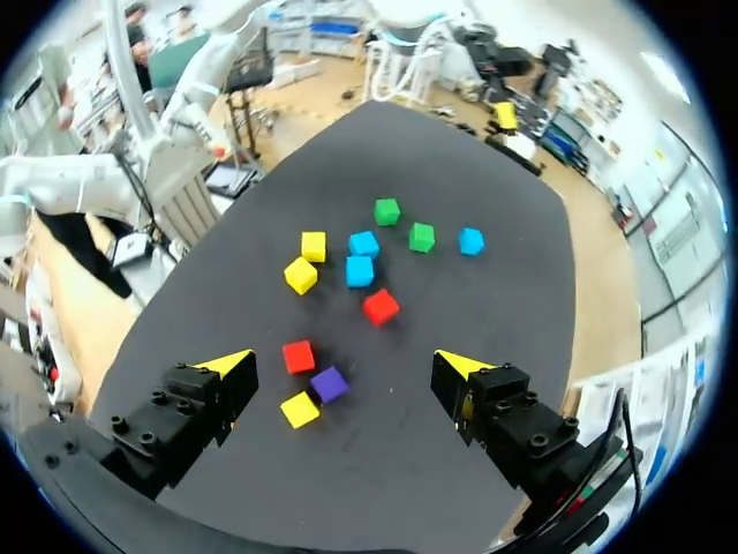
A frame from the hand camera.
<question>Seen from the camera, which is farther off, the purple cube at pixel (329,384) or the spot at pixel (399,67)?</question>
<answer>The spot at pixel (399,67)</answer>
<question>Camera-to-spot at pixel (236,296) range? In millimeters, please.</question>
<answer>300 mm</answer>
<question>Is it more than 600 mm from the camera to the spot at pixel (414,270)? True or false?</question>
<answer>False</answer>
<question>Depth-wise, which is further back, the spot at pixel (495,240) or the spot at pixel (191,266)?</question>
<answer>The spot at pixel (495,240)</answer>
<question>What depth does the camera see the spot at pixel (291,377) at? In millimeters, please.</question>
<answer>260 mm</answer>
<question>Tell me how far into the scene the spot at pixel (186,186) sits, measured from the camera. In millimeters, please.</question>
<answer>492 mm</answer>
